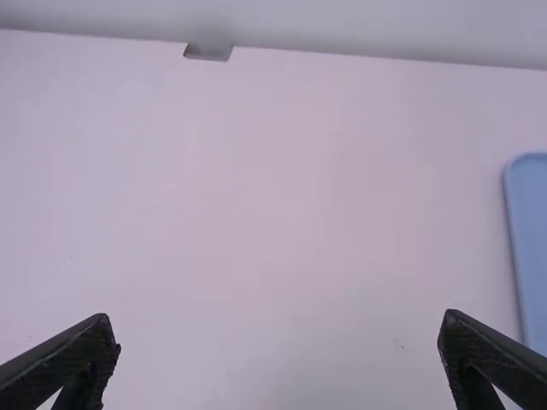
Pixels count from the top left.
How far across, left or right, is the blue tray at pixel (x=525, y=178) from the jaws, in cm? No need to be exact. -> The off-center distance of the blue tray at pixel (x=525, y=178) from the gripper centerline is 25 centimeters to the right.
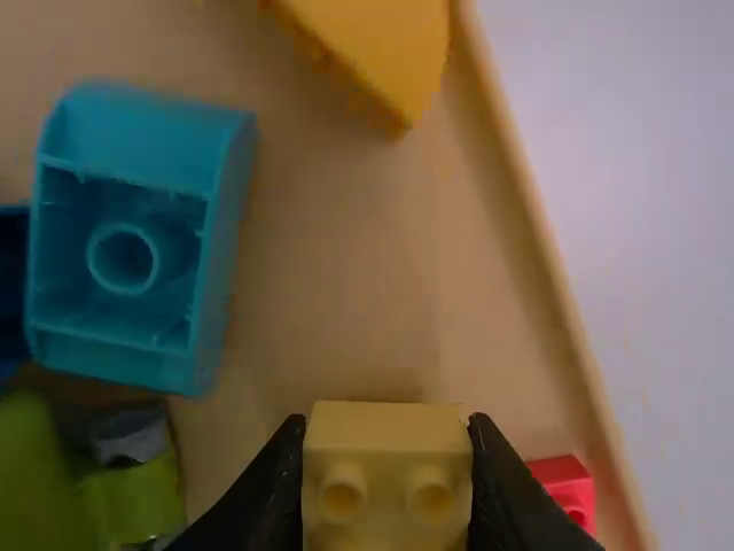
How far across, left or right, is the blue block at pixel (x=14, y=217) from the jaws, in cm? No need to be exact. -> The off-center distance of the blue block at pixel (x=14, y=217) from the gripper centerline is 7 centimeters to the left.
